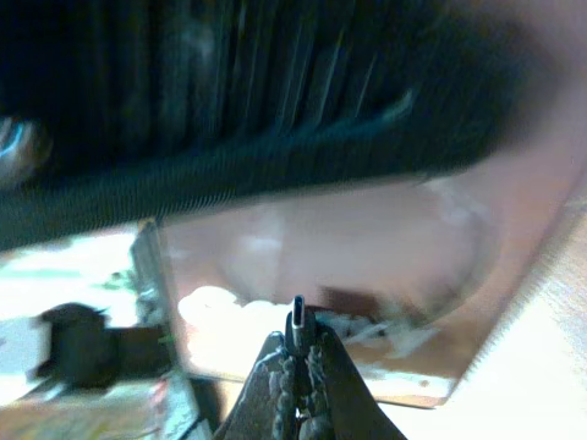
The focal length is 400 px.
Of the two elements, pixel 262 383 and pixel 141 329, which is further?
pixel 141 329

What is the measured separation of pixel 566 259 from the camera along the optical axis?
228 mm

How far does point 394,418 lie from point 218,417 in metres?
0.204

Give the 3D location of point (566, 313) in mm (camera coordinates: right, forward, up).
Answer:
(154, 223, -53)

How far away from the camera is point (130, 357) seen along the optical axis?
1.356 feet

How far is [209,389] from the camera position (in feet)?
1.372

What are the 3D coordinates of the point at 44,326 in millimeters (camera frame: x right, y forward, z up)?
(-226, 356, -97)

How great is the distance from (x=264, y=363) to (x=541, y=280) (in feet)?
0.721

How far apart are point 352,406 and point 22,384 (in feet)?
1.257

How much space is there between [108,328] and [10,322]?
0.293 ft

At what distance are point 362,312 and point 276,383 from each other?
0.032m

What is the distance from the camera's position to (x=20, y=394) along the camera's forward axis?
340 millimetres

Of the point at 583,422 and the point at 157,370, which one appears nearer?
the point at 583,422

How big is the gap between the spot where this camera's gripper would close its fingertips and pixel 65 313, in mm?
358

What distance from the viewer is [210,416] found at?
404 mm

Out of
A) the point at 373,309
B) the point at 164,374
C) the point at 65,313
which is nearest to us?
the point at 373,309

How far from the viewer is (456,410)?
0.834ft

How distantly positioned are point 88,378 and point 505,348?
1.174 ft

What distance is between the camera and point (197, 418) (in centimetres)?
39.9

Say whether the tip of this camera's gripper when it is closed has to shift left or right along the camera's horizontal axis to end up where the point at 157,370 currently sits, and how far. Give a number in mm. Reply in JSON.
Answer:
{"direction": "left", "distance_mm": 149}

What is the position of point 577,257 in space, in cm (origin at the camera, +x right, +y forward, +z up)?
(16.1, 22.4, -2.1)

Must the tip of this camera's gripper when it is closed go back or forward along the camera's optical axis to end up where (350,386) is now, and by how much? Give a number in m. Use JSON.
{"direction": "back", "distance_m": 0.028}

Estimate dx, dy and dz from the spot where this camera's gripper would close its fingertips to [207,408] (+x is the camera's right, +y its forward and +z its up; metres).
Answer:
(-0.088, 0.311, -0.160)

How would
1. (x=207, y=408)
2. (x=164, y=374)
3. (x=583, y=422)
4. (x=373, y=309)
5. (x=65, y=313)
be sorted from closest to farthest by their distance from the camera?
(x=373, y=309) → (x=583, y=422) → (x=65, y=313) → (x=207, y=408) → (x=164, y=374)

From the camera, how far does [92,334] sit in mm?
386

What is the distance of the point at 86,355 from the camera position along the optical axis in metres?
0.376

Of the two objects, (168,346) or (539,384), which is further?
(168,346)
